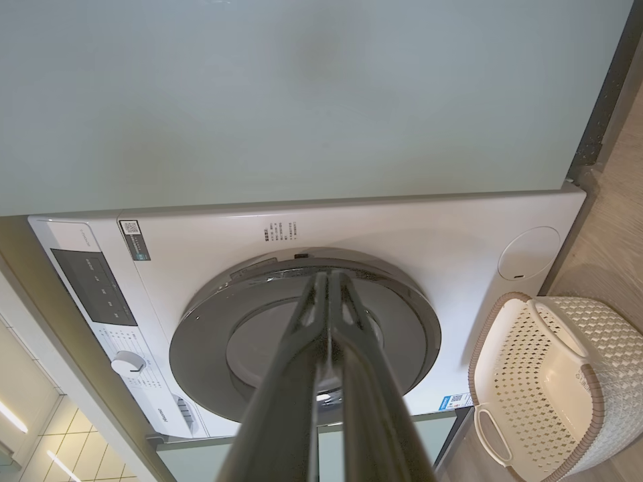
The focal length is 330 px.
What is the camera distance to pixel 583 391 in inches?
21.22

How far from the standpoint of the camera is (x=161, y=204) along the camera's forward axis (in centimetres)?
43.6

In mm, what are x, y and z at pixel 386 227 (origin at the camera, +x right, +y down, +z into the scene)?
(97, -21, 493)

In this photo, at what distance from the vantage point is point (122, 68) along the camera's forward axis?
34.7 centimetres

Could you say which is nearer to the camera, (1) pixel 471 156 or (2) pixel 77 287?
(1) pixel 471 156

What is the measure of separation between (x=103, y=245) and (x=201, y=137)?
0.698 feet

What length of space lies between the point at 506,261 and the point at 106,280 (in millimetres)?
642

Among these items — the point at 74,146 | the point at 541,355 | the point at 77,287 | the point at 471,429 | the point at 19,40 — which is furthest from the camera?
the point at 471,429

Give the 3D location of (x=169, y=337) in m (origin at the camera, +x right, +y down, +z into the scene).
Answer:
(-0.265, 0.167, 0.578)

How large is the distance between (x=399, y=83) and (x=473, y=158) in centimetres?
15.2

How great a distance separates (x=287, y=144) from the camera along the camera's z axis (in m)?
0.413

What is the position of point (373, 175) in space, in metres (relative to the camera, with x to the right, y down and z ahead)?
(0.071, -0.089, 0.445)

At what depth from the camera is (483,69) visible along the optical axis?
15.04 inches

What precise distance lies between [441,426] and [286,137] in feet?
2.816

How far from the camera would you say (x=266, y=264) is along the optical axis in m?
0.472

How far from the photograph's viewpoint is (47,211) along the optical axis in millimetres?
419

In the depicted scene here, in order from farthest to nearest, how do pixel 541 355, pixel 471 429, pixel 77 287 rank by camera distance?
pixel 471 429, pixel 541 355, pixel 77 287

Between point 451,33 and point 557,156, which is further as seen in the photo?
point 557,156

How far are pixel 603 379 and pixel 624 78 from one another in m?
0.395

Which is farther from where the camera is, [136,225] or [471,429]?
[471,429]

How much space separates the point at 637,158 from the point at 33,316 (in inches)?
35.62

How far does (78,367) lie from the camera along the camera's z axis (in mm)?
570

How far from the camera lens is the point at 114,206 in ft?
1.410
